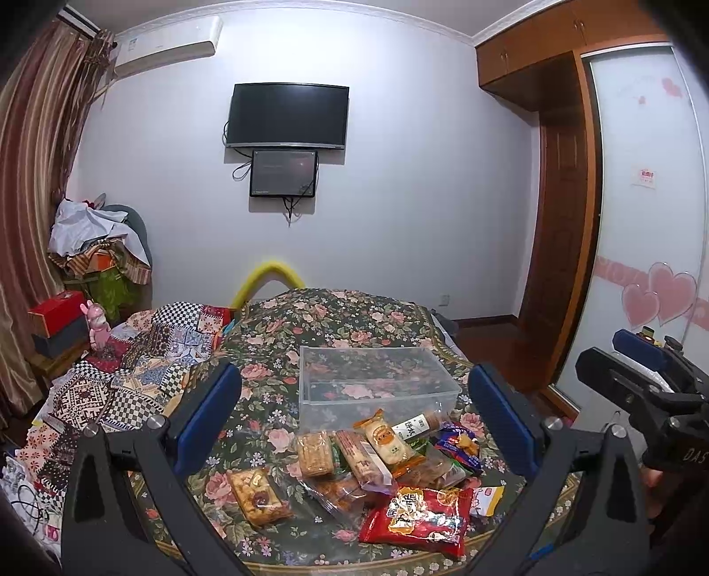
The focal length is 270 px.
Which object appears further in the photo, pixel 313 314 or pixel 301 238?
pixel 301 238

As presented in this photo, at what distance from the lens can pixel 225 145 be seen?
1.333 metres

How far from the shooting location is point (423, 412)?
385 mm

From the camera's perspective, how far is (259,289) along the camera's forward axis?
5.545ft

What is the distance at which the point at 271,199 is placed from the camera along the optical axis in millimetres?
1561

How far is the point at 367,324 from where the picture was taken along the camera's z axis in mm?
872

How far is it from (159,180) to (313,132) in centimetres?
104.8

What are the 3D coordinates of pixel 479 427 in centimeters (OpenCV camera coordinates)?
(22.1, 25.1, 40.2)

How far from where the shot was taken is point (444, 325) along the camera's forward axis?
1.763 meters

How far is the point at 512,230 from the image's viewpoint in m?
2.036

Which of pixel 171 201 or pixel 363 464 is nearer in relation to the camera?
pixel 363 464

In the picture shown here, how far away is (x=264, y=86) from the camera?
1257 mm

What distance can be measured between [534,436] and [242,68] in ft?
6.645

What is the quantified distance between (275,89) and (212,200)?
0.795m

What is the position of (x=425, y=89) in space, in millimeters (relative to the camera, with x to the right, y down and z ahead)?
(497, -1400, 1521)

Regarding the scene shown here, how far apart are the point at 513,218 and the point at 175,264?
2.625m

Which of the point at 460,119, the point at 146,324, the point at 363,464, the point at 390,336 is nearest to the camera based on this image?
the point at 363,464

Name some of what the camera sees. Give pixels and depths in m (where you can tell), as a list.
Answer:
- red packet (417, 521)
- floral cloth (337, 319): 0.862 m
- cluttered chair (102, 248)
- wardrobe (643, 221)
- empty clear plastic box (377, 381)
- patchwork quilt (133, 363): 0.680 m
